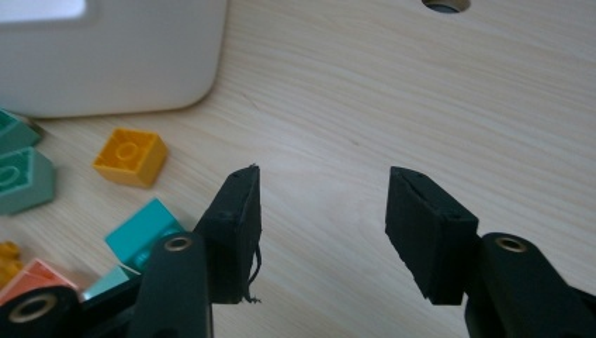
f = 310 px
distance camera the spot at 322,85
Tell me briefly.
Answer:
The spot at 322,85 appears at a camera distance of 25.1 centimeters.
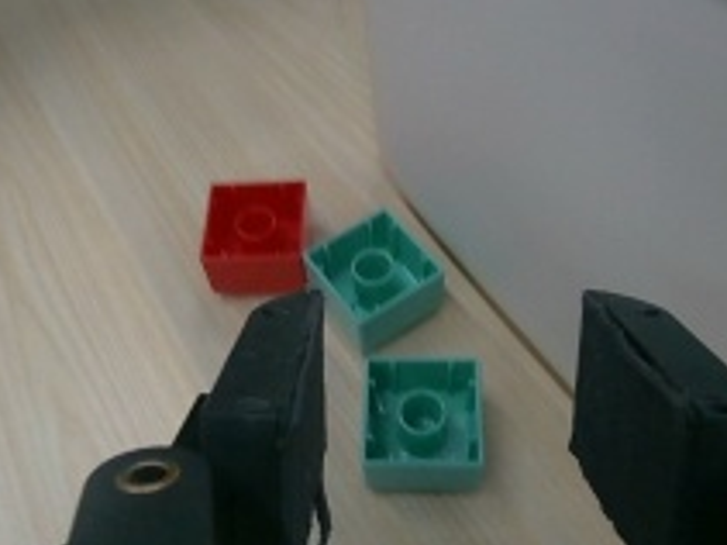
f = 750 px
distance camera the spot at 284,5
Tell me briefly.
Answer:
The spot at 284,5 appears at a camera distance of 33.9 centimeters.
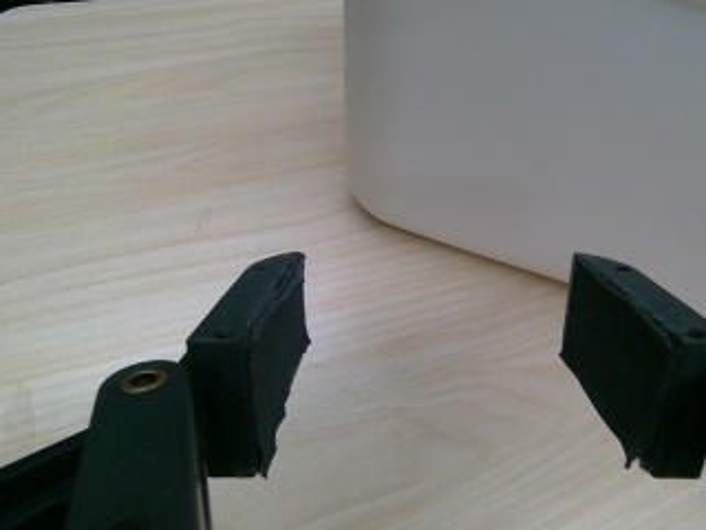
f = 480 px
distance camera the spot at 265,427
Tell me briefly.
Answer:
The spot at 265,427 appears at a camera distance of 7.8 centimeters.
